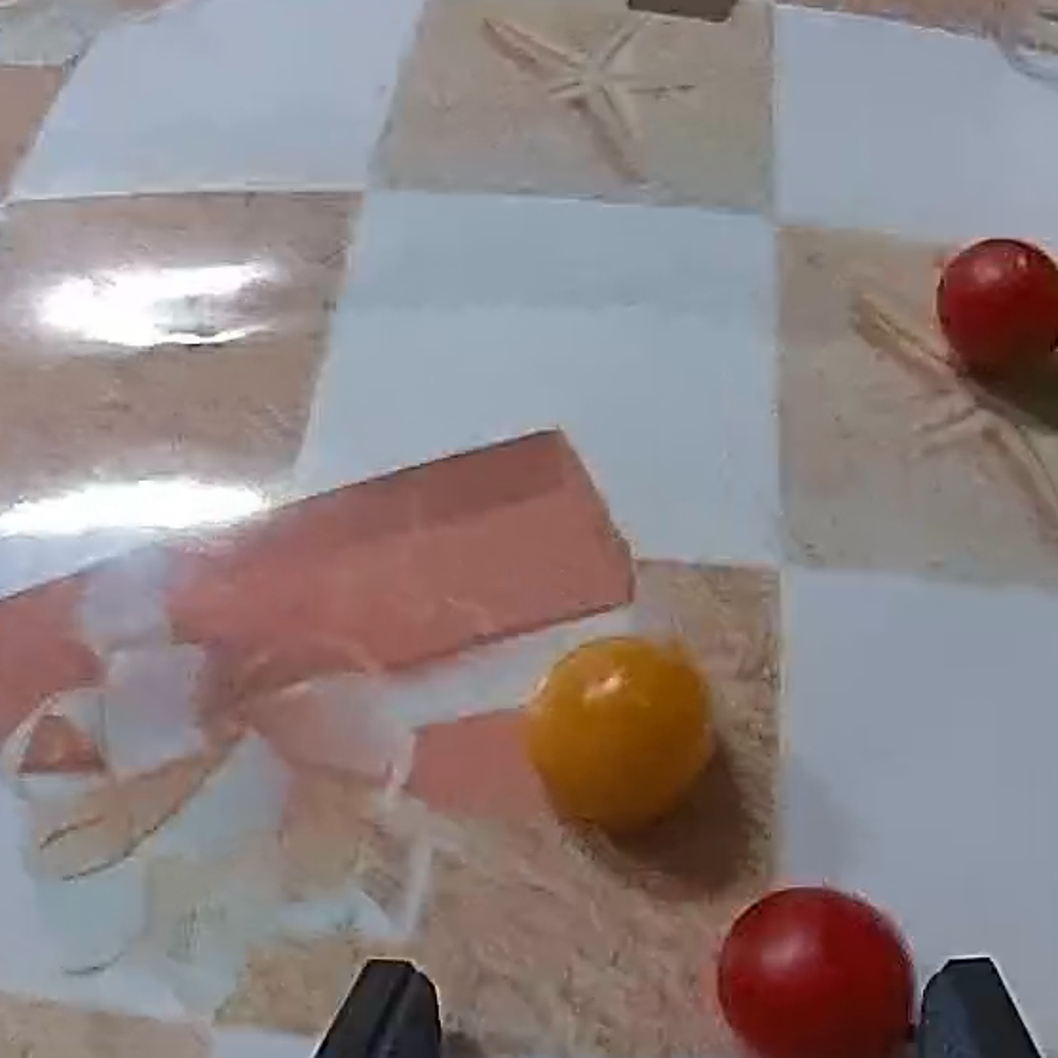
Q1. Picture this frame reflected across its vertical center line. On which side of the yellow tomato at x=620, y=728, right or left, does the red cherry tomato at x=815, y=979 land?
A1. left

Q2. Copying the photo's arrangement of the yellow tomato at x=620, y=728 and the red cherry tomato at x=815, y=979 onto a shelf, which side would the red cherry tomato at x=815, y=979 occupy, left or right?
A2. right

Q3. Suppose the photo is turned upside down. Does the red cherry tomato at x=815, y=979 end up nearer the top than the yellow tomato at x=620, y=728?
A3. yes

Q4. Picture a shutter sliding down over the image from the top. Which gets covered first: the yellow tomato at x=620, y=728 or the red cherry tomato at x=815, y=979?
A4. the yellow tomato

